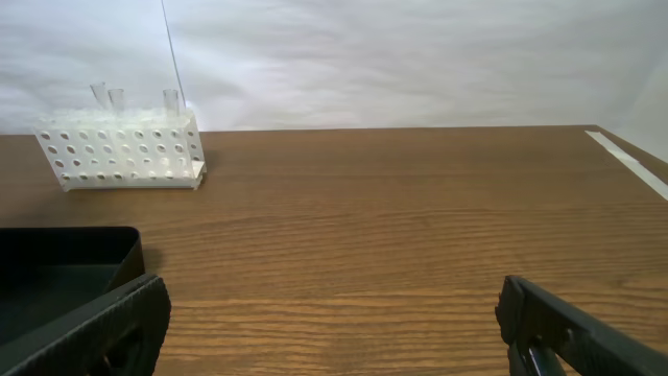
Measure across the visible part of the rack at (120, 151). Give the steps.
True size ≈ 19.1 cm
Edge pixels: (37, 138), (198, 135)
Size in the image = √((198 - 37)² + (138 - 135)²) = 161 px
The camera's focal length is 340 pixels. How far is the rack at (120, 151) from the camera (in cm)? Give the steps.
Distance from the camera = focal length × true size / size in the image = 340 × 19.1 / 161 = 40.3 cm
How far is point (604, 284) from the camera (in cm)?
32.2
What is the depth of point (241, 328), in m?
0.28
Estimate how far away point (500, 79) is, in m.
0.60
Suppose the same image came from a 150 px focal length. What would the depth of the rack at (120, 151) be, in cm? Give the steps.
Distance from the camera = focal length × true size / size in the image = 150 × 19.1 / 161 = 17.8 cm
